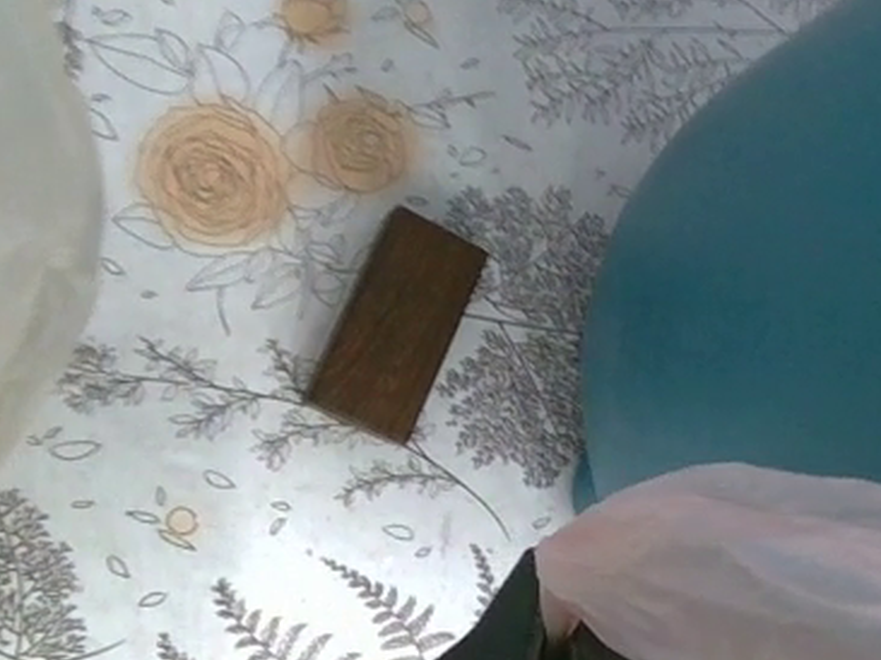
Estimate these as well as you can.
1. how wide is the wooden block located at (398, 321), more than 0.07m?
No
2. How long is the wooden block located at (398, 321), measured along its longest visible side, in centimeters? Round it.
Approx. 6cm
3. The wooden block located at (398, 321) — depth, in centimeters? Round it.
Approx. 28cm
